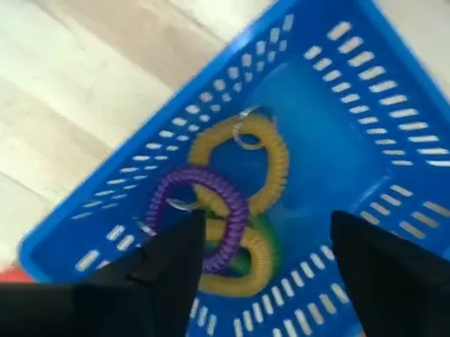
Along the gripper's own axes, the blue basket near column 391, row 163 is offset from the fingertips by 6.9 cm to the right, 0.3 cm up and 5.5 cm forward.
